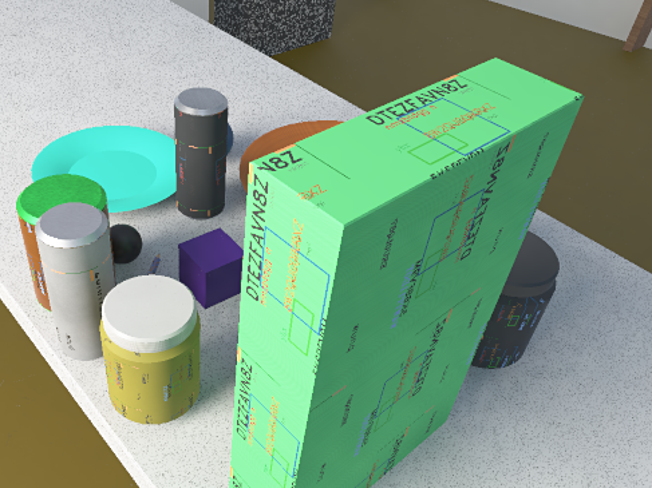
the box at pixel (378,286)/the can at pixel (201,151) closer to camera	box
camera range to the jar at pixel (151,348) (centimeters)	44.5
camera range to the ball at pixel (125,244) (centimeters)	61.2
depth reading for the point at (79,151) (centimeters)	76.2
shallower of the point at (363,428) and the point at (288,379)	point at (288,379)
